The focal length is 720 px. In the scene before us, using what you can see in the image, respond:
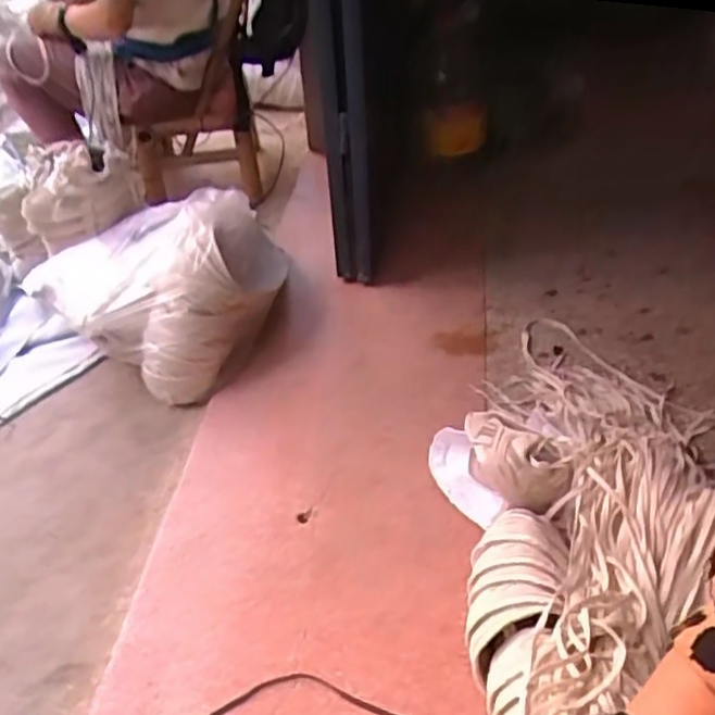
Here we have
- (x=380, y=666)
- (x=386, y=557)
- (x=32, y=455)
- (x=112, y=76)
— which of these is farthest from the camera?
(x=112, y=76)

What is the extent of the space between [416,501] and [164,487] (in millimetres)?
413

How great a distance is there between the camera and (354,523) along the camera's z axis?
1.11 meters

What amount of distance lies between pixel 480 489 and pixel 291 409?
1.278 feet

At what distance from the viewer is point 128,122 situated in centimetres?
172.1

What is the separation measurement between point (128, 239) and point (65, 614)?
750 mm

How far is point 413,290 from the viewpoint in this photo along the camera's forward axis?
153.4 centimetres

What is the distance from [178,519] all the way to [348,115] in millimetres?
729

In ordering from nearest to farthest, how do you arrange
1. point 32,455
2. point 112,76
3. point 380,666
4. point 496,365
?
point 380,666 → point 32,455 → point 496,365 → point 112,76

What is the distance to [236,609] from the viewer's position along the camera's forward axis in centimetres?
100.5

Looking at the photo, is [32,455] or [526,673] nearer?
[526,673]

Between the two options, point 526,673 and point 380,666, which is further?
point 380,666

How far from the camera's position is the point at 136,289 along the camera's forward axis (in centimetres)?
130.3

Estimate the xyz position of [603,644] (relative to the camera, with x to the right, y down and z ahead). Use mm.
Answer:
(266, 311, 784)

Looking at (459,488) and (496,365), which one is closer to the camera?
(459,488)

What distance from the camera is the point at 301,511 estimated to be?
1.13 m

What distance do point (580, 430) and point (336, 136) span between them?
67.7 cm

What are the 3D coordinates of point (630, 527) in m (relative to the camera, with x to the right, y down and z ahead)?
(0.352, 0.219, 0.932)

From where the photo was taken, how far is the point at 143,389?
4.530ft

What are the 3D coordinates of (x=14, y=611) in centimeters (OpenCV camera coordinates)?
(-49.0, 36.3, 103.7)

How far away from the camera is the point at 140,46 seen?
160.2cm

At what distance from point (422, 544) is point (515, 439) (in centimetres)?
21.2

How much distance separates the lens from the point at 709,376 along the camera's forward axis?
1373 mm
